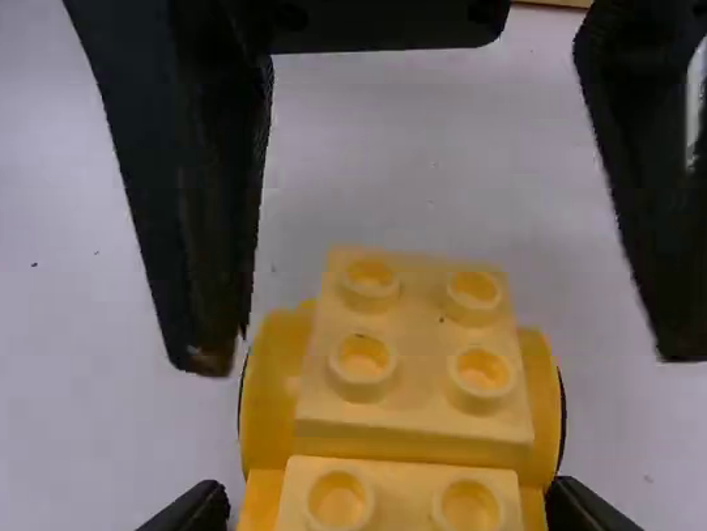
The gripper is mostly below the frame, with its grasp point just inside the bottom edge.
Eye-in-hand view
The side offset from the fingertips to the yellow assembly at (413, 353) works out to 0.3 cm right.
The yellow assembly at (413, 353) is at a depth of 7.5 cm.
